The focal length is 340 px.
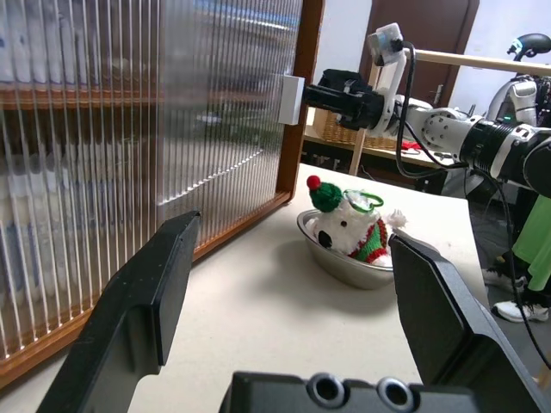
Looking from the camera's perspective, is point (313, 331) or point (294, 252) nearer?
point (313, 331)

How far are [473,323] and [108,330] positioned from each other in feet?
0.240

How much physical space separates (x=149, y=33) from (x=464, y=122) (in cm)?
35.0

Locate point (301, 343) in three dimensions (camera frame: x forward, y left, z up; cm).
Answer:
(26.4, -2.1, -10.6)

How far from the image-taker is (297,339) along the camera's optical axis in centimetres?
26.8

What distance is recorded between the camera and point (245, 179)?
0.371 meters

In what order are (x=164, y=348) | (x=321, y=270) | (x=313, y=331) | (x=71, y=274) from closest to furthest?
(x=164, y=348)
(x=71, y=274)
(x=313, y=331)
(x=321, y=270)

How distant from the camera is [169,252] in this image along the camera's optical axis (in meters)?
0.079

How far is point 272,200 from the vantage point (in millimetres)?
455

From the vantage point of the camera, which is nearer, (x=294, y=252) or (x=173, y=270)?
(x=173, y=270)

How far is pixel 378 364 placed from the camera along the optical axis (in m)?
0.251

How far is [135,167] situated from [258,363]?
0.530 ft

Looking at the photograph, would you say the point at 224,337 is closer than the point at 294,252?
Yes

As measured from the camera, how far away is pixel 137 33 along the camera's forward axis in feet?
0.655

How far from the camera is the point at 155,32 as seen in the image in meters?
0.212

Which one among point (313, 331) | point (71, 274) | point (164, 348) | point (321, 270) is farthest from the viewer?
point (321, 270)

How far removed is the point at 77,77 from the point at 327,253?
25.0 centimetres

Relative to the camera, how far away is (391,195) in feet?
2.136

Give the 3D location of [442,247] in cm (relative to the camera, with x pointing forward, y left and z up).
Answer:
(42.1, -20.9, -4.9)

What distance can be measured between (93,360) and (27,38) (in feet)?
0.523

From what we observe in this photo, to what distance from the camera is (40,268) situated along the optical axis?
18.7 cm

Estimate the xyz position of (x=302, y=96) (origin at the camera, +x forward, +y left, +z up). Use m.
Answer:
(0.414, -0.034, 0.136)

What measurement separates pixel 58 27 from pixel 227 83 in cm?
15.0
